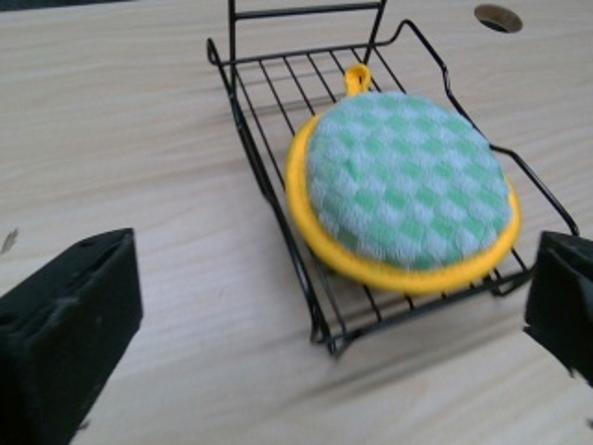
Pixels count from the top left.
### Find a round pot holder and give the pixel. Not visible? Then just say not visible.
(403, 190)

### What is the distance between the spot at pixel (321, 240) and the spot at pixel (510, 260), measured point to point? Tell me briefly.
It comes to 13.7 cm.

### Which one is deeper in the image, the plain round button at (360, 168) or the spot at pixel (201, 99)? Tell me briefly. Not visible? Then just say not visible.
not visible

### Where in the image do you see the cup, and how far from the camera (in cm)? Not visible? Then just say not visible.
not visible

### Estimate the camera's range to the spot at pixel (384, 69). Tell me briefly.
Around 33.7 cm.

